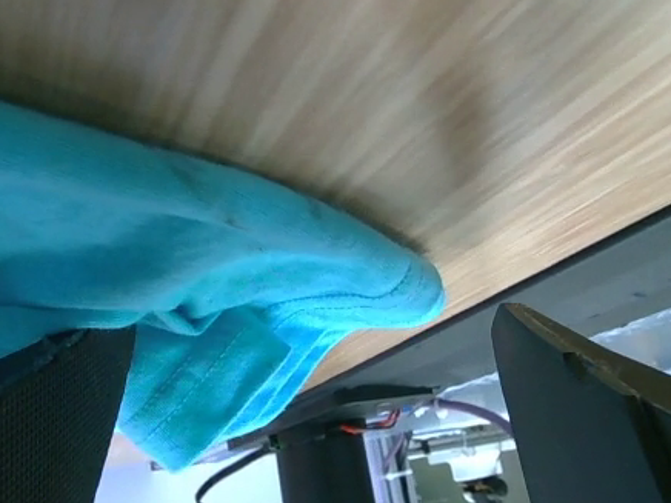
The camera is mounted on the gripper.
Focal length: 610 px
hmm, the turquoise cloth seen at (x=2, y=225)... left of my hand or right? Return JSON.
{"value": "left"}
